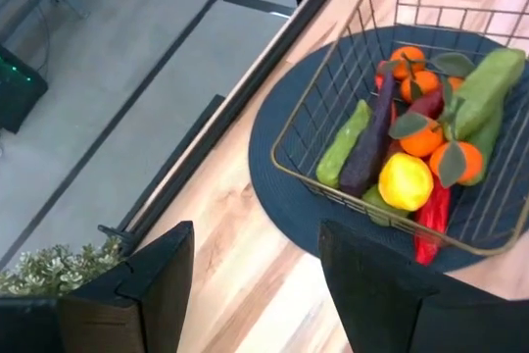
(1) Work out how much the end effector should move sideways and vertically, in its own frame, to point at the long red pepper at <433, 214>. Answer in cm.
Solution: Shift 21.6 cm right and 9.8 cm down.
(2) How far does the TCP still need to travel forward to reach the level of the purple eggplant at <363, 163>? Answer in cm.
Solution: Approximately 26.5 cm.
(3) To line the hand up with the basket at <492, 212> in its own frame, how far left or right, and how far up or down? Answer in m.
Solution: Move 0.290 m right and 0.100 m down.
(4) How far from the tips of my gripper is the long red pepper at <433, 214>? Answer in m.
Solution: My estimate: 0.320 m.
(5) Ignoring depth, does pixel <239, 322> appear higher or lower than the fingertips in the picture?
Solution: In the picture, pixel <239, 322> appears lower than the fingertips.
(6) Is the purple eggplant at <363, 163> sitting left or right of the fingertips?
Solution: The purple eggplant at <363, 163>? right.
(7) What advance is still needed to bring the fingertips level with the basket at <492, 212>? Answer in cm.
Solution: About 22.6 cm, forward only.
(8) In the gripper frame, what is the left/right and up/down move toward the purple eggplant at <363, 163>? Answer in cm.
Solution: Shift 15.3 cm right and 5.5 cm down.
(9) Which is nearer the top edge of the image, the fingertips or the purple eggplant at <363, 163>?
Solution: The purple eggplant at <363, 163> is nearer the top of the image than the fingertips.
